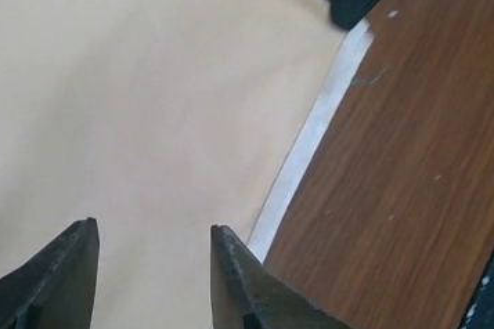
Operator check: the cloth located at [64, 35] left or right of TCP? Left.
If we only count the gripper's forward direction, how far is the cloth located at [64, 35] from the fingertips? ~5.3 inches.
